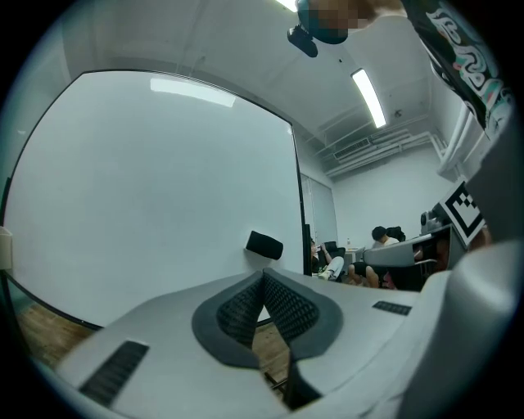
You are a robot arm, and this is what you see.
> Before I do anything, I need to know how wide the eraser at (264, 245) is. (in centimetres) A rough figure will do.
About 6 cm.
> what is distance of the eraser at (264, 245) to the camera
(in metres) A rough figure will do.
About 0.32 m.
